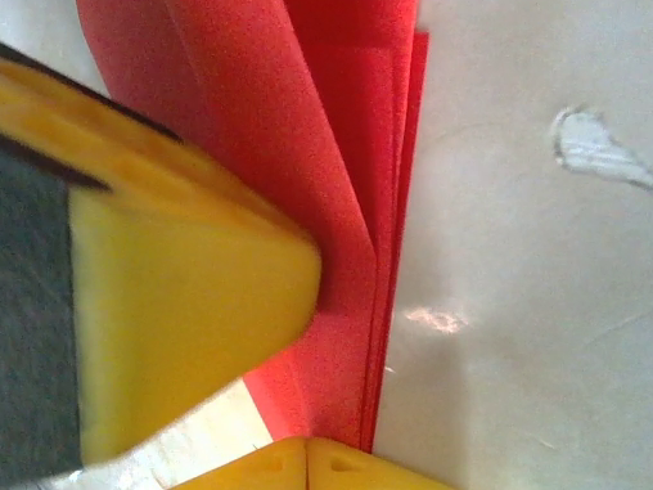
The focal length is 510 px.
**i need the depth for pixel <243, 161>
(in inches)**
roughly 3.6 inches

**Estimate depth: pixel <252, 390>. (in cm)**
roughly 10.3 centimetres

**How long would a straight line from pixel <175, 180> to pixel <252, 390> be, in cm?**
roughly 5.2 centimetres

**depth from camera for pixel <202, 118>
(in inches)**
roughly 3.9 inches

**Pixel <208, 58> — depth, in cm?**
roughly 9.3 centimetres

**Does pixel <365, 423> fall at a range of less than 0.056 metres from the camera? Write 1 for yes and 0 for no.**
0

